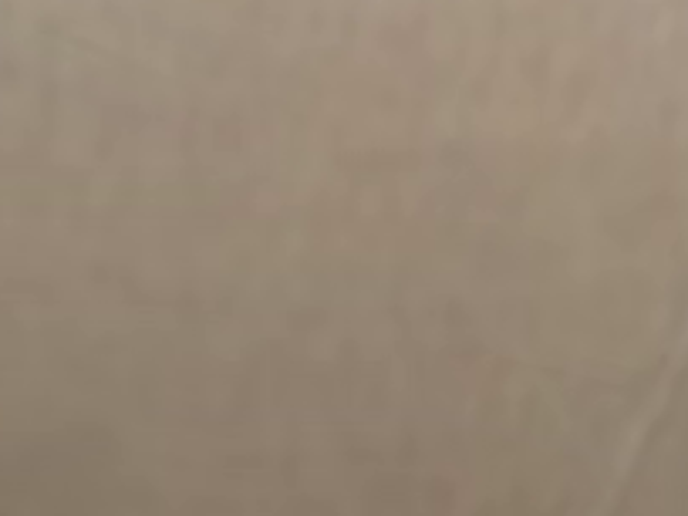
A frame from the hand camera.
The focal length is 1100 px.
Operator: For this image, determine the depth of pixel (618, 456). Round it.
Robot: Close to 0.41 m.
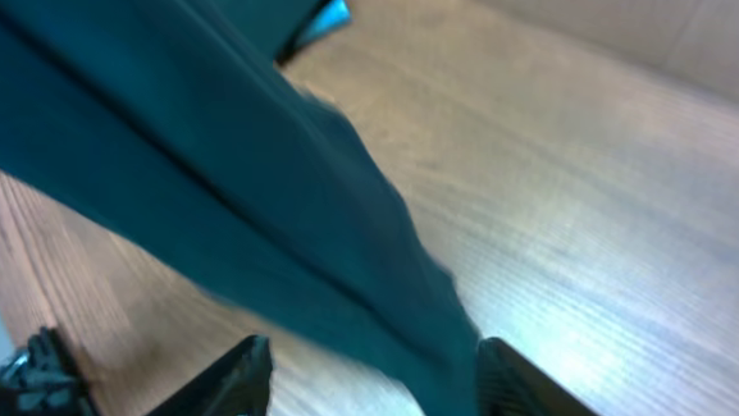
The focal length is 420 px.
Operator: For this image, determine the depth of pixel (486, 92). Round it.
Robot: Close to 0.54 m.
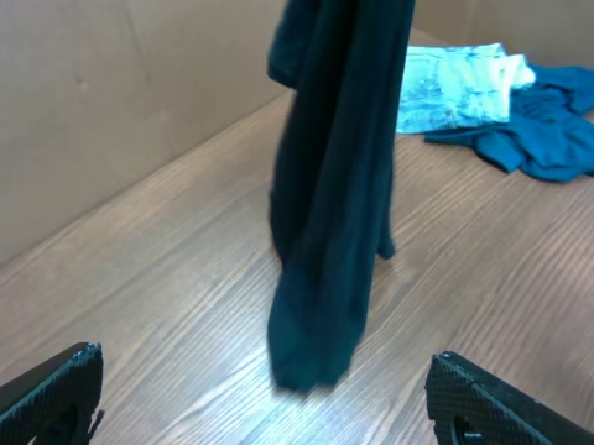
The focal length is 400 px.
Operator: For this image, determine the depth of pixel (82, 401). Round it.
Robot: Close to 0.08 m.
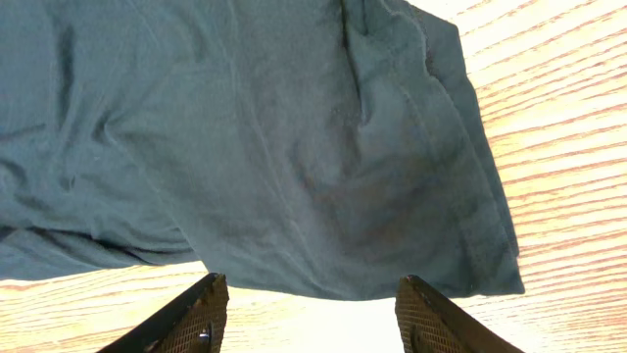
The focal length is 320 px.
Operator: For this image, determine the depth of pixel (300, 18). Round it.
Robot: Close to 0.19 m.
